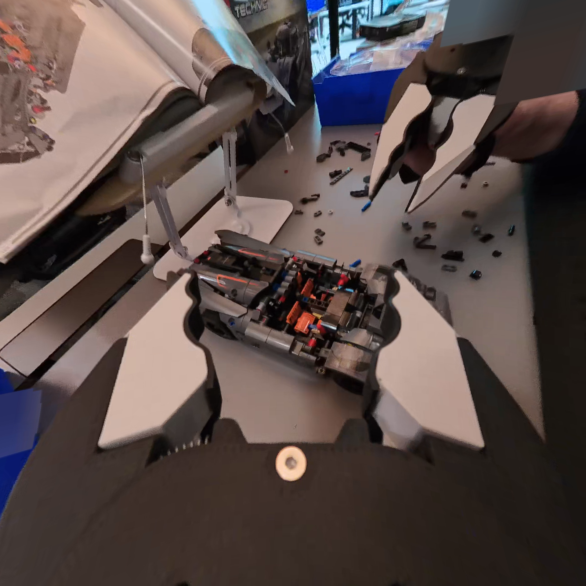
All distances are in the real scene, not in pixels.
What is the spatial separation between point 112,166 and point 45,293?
34.6 centimetres

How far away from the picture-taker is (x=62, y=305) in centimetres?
38.7

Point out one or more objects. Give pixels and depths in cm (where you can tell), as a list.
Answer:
- blue pin (366, 206)
- booklet (79, 127): 19.1 cm
- grey tabletop (279, 402): 23.8 cm
- stand (253, 215): 44.0 cm
- car (285, 310): 26.1 cm

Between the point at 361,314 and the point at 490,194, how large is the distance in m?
0.31

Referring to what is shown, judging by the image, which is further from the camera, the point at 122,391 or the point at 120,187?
the point at 120,187

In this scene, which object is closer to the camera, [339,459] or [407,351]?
[339,459]

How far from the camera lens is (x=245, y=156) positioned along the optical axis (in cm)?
57.4

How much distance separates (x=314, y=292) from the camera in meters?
0.26

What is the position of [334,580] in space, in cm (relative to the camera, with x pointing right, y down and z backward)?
(0.6, 4.3, -3.6)

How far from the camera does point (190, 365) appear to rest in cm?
7.4

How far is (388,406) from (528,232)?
37.2 centimetres

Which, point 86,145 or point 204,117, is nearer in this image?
point 86,145

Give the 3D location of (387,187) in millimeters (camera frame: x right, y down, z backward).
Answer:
(164, -183, -426)

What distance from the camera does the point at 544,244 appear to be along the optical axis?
0.27 meters

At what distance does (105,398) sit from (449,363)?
0.10 m

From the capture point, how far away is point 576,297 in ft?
0.74

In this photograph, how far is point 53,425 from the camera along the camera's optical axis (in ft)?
0.20

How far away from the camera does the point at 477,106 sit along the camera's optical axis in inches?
7.54
